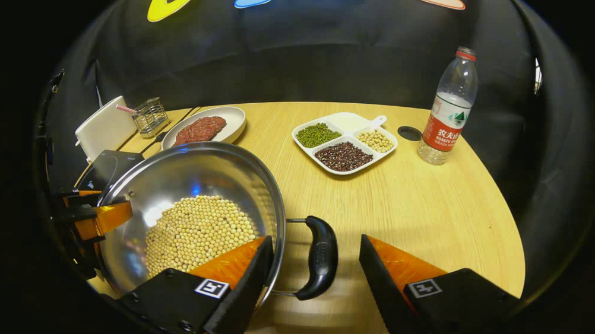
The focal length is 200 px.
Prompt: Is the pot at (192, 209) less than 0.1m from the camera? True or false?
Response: false

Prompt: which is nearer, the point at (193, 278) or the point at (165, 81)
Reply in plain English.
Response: Of the two, the point at (193, 278) and the point at (165, 81), the one nearest the camera is the point at (193, 278).

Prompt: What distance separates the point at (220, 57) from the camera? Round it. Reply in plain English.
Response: The camera is separated from the point at (220, 57) by 0.45m.

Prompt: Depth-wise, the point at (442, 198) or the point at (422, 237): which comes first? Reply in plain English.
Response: Between the point at (442, 198) and the point at (422, 237), the lens is nearest to the point at (422, 237).

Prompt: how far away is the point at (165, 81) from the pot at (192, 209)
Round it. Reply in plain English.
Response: The 3D distance between the pot at (192, 209) and the point at (165, 81) comes to 0.62m.

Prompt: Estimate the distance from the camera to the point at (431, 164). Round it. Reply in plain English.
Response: The camera is separated from the point at (431, 164) by 0.27m.

